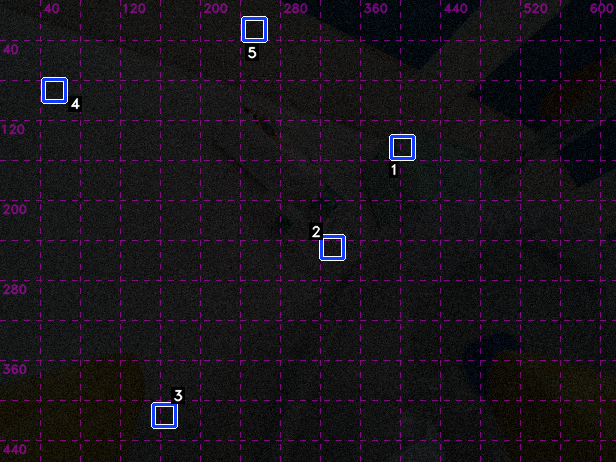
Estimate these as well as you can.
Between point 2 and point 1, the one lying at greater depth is point 1.
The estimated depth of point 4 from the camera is 40 cm.
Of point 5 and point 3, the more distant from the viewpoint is point 5.
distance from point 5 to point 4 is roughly 26 cm
